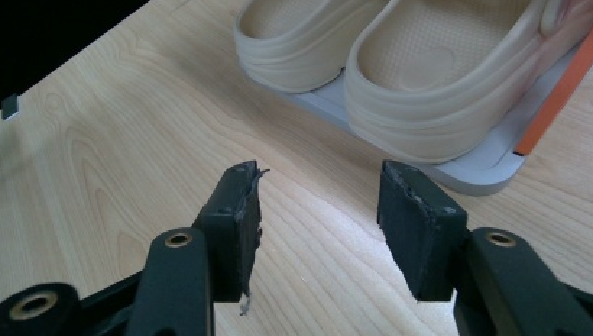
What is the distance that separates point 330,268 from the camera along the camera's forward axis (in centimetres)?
18.2

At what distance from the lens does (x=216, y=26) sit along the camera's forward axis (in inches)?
14.21

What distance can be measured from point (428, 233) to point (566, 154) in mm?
163

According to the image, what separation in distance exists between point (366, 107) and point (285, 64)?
0.08 meters

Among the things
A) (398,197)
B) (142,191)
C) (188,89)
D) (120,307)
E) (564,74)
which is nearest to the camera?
(120,307)

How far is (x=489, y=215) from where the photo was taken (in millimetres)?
173

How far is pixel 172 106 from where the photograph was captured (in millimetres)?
305

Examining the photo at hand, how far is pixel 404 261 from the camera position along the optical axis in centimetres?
8.6

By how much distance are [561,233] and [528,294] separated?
14.2 cm

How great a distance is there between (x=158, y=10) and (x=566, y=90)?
0.46 meters

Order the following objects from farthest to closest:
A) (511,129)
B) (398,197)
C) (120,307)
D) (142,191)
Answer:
(142,191), (511,129), (398,197), (120,307)

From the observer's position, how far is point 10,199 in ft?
0.99

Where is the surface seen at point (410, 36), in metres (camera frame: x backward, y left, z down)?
(-0.195, -0.071, -0.081)

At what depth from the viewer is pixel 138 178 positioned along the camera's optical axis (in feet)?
0.88

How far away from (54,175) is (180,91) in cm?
14.6

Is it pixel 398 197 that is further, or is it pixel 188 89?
pixel 188 89

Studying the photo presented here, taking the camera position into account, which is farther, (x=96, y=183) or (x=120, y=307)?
(x=96, y=183)

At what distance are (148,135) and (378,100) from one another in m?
0.23

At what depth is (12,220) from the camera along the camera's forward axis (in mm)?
286

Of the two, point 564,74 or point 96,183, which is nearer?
point 564,74

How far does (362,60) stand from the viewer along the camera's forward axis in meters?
0.18

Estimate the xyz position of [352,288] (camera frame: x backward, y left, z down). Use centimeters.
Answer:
(-17.3, -3.1, 6.7)

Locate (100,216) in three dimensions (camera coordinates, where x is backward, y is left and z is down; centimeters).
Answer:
(-25.6, 16.1, 4.0)
